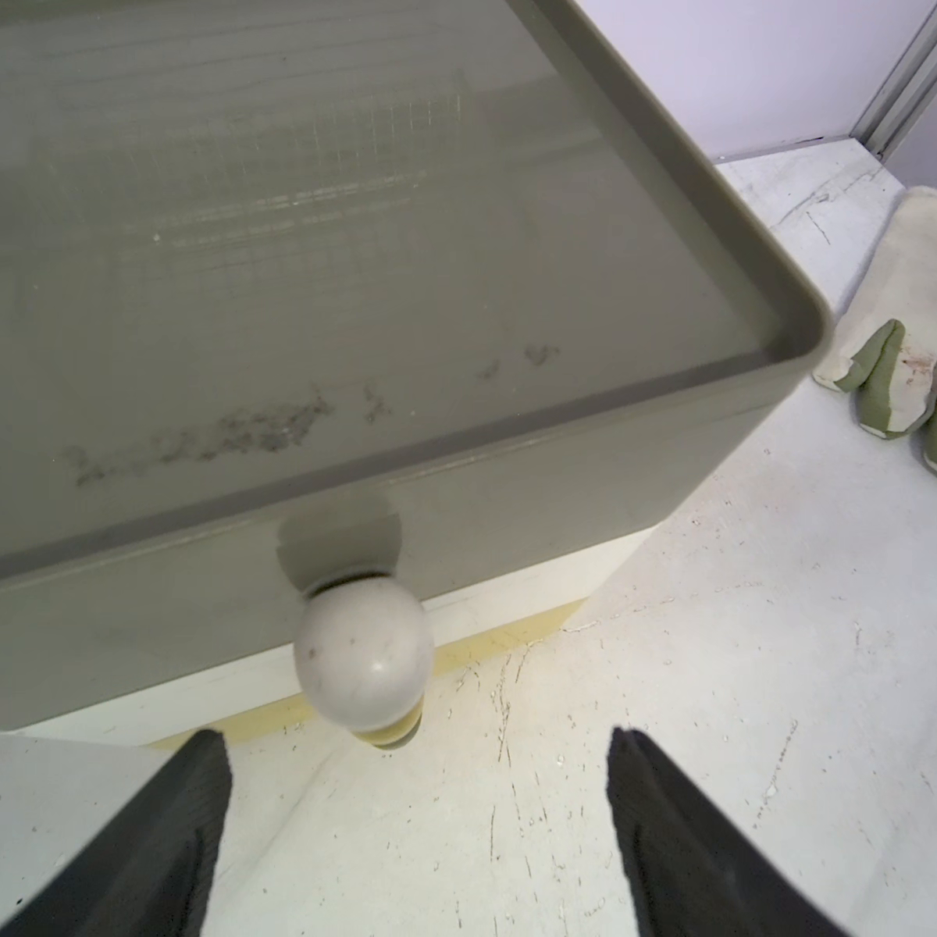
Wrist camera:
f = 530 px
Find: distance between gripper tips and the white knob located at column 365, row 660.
1.9 centimeters
